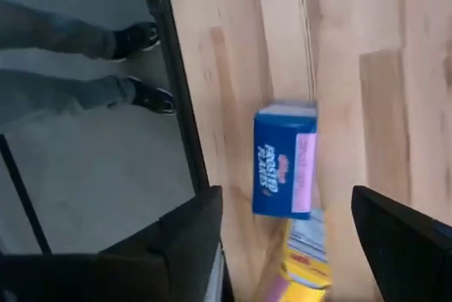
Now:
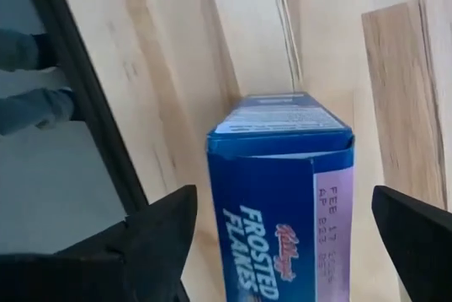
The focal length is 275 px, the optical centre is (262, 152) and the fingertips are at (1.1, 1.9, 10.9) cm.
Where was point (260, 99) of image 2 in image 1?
[285, 102]
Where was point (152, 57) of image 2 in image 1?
[222, 70]
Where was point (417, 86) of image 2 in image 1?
[392, 106]
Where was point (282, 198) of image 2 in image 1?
[283, 142]
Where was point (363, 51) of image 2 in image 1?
[357, 79]
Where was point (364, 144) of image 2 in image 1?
[352, 142]
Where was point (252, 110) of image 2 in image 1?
[279, 106]
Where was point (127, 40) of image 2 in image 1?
[209, 57]
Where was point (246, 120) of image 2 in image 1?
[274, 109]
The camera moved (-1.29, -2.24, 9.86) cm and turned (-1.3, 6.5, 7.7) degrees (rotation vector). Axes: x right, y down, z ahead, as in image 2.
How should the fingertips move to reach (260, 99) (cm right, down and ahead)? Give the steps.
Same point in image 1: (285, 102)
Lens distortion: small, but the shift is too small to rely on once the turn is undone
Depth by eye ≈ 16.2 cm
Right of the camera = (x − centre x) × depth / focal length = (260 − 262) × 16.2 / 275 = -0.1 cm
Down from the camera = (y − centre y) × depth / focal length = (99 − 152) × 16.2 / 275 = -3.1 cm
From the fingertips = (right, down, depth) − fingertips = (-0.1, -3.1, 16.2) − (1.1, 1.9, 10.9) = (-1.2, -5.0, 5.3) cm
Between the fingers? no
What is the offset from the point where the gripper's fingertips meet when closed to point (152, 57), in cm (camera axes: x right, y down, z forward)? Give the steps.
Same point in image 1: (222, 70)
Lens distortion: small
Without the rotation = (222, 70) rotated by (1.3, -6.5, -7.7) degrees = (178, 69)
Shift in x = 178 − 152 = 26 px
Pixels from centre = 178 − 262 = -84 px
Depth = (focal length × move right − pixels from centre × move ahead) / shift = (275 × (-1.29) − (-84) × 9.86) / 26 = (-354.75 − (-828.24)) / 26 = 473.49 / 26 = 18.2 cm
Right of the camera = (x − centre x) × depth / focal length = (152 − 262) × 18.2 / 275 = -7.3 cm
Down from the camera = (y − centre y) × depth / focal length = (57 − 152) × 18.2 / 275 = -6.3 cm
From the fingertips = (right, down, depth) − fingertips = (-7.3, -6.3, 18.2) − (1.1, 1.9, 10.9) = (-8.4, -8.2, 7.3) cm
Between the fingers? no
